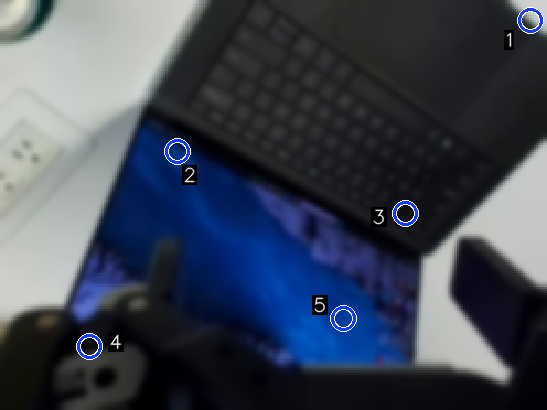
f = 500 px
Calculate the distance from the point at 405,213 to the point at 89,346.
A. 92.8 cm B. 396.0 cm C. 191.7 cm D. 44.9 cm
D
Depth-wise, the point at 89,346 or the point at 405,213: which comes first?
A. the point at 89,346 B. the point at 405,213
A
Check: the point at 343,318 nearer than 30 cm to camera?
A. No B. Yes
A
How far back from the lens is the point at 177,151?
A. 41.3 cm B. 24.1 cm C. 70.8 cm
A
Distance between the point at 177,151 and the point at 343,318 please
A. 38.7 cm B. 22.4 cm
B
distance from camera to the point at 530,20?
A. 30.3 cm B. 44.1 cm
B
